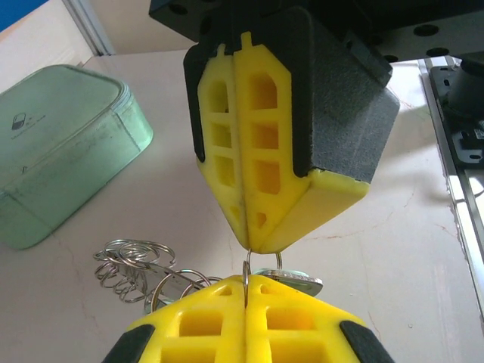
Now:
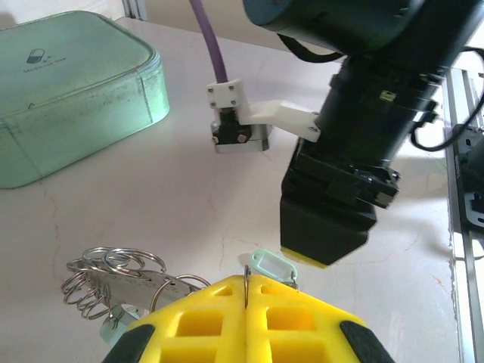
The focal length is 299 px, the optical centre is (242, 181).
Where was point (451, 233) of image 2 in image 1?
[447, 177]
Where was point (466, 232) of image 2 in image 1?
[461, 172]
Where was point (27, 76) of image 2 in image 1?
[15, 142]
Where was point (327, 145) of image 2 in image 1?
moved
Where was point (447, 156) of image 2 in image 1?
[428, 102]
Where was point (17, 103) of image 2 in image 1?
[12, 170]
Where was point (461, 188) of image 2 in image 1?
[448, 131]
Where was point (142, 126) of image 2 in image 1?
[132, 157]
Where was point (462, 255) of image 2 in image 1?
[462, 197]
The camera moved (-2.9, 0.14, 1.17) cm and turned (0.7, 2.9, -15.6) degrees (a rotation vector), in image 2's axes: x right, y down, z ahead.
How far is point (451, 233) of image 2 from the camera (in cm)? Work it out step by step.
Match in image 1: (447, 177)
Lens distortion: small
Corrected for the turn = (447, 177) rotated by (-0.7, -2.9, 15.6) degrees = (419, 232)
Parallax in x = 419 - 451 = -32 px
Pixels from centre = 419 - 242 = 177 px
Depth = (focal length × move right - pixels from centre × move ahead) / parallax = (299 × (-2.9) - 177 × 1.17) / (-32) = (-867.1 - 207.09) / (-32) = -1074.19 / (-32) = 33.6 cm
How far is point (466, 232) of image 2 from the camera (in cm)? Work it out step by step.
Match in image 1: (461, 172)
Lens distortion: small
Corrected for the turn = (461, 172) rotated by (-0.7, -2.9, 15.6) degrees = (433, 231)
Parallax in x = 433 - 466 = -33 px
Pixels from centre = 433 - 242 = 191 px
Depth = (focal length × move right - pixels from centre × move ahead) / parallax = (299 × (-2.9) - 191 × 1.17) / (-33) = (-867.1 - 223.47) / (-33) = -1090.57 / (-33) = 33.0 cm
